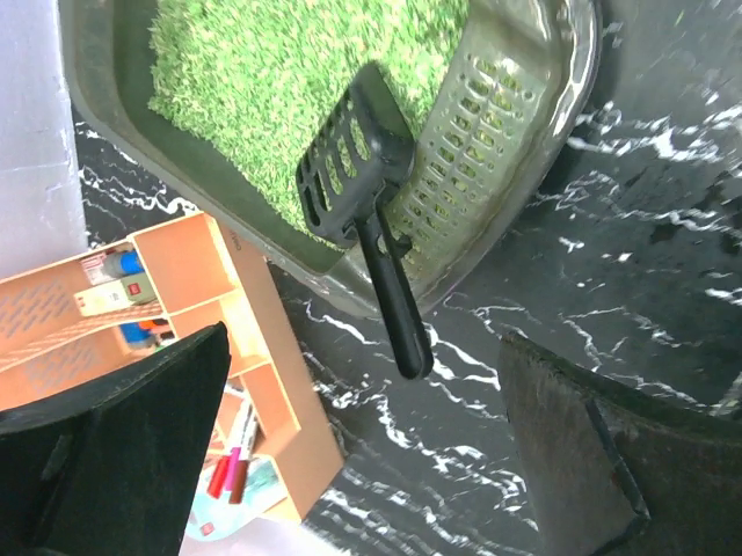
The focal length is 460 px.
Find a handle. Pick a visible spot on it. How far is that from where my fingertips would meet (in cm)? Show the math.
Where the fingertips would meet: at (357, 339), depth ≈ 14.9 cm
Handle: at (410, 346), depth ≈ 24.3 cm
Ahead = object depth − fingertip depth = 24.3 − 14.9 = 9.4 cm
Right of the fingertips ≈ 2.8 cm
Down from the fingertips ≈ 1.6 cm
Straight-line distance = √(ahead² + right² + down²) = √(9.4² + 2.8² + 1.6²) = 9.9 cm
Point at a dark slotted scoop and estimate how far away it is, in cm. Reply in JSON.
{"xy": [356, 162], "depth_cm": 27.8}
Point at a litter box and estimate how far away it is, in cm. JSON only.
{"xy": [516, 86], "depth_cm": 23.0}
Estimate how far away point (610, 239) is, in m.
0.30
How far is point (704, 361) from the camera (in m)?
0.30
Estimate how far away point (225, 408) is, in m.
0.47
